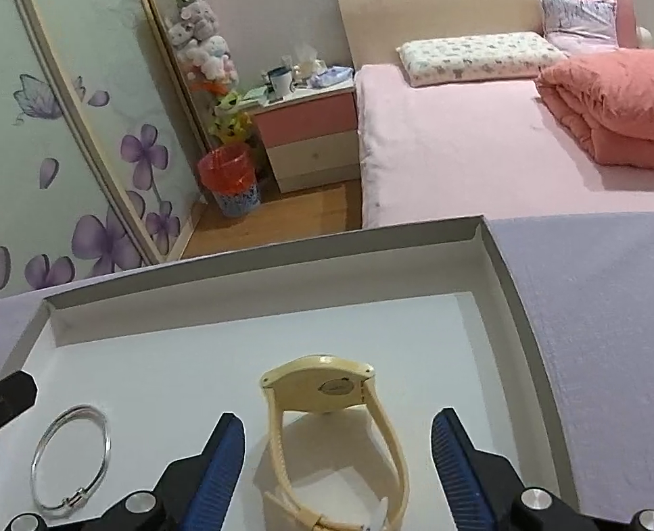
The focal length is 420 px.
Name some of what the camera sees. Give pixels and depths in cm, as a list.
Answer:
- tray (509, 308): 18.0 cm
- cream-yellow wristwatch (335, 452): 16.8 cm

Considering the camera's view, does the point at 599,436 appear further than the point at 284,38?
No

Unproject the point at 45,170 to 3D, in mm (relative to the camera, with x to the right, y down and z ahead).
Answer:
(-889, -328, 1087)

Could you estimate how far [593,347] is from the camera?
0.571ft

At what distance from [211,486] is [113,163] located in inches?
63.12

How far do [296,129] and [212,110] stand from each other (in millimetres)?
490

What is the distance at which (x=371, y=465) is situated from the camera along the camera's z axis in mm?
159

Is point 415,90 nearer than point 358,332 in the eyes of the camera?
No

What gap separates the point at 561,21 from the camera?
143.2cm

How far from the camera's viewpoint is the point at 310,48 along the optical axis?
1.822 m

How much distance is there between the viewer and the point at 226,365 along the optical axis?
22.5 cm

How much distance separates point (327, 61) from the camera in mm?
1873

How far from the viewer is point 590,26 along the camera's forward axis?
1393 mm

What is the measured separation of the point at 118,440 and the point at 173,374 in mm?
52

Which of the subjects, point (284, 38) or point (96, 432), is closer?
point (96, 432)

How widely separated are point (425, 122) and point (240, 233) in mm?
961

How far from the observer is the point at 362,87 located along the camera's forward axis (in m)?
1.588

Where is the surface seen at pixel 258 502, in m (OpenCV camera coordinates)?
(-0.030, 0.100, 0.156)
